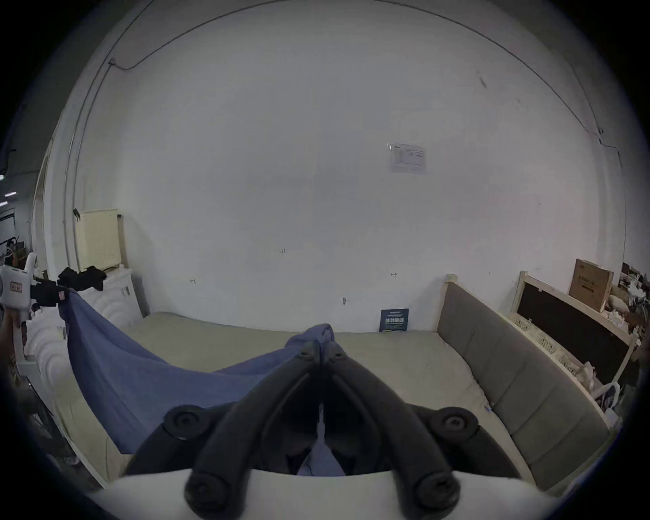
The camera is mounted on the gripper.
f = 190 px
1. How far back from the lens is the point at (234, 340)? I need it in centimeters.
92.1
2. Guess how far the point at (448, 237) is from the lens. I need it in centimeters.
94.5
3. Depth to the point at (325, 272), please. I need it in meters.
1.011
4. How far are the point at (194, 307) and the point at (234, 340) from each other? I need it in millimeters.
451
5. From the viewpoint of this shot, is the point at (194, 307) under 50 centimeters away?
No
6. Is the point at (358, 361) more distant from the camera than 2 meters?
No
